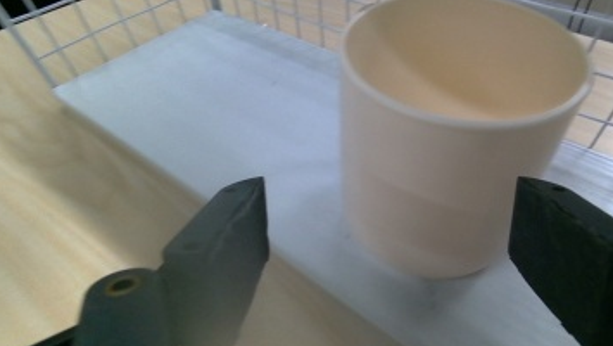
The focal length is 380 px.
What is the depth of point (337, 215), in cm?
19.0
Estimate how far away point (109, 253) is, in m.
0.193
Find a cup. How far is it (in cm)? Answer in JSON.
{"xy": [432, 125], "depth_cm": 10.9}
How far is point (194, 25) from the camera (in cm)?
33.4
